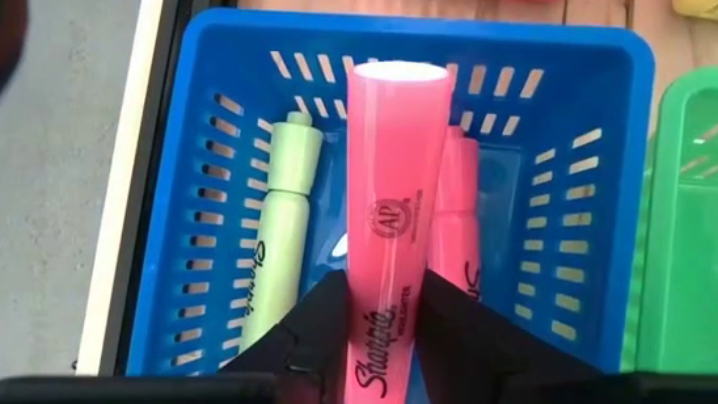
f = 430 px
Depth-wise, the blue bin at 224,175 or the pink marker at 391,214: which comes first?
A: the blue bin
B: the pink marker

B: the pink marker

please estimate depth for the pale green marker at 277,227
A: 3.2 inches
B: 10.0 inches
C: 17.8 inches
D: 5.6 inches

D: 5.6 inches

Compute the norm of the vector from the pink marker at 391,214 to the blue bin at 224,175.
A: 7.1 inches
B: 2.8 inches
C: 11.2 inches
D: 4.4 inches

B: 2.8 inches

